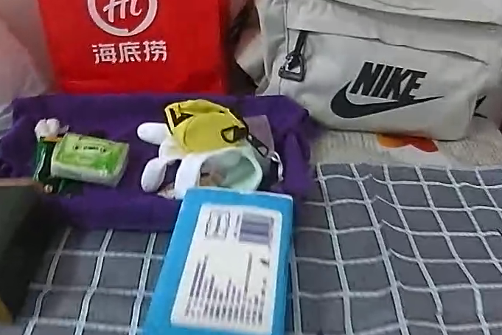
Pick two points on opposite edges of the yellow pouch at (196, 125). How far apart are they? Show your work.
True size ~ 6.6 cm
Endpoints: (170, 130), (239, 118)
Apparent size = sqrt((239 - 170)**2 + (130 - 118)**2) = 70 px
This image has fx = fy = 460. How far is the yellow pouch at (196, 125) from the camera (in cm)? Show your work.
Distance = focal length * true size / apparent size = 460 * 6.6 / 70 = 43.4 cm
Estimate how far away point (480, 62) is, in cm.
46.5
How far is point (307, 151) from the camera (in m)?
0.481
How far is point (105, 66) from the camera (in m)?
0.548
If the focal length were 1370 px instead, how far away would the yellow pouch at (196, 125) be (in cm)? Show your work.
Distance = focal length * true size / apparent size = 1370 * 6.6 / 70 = 129.2 cm
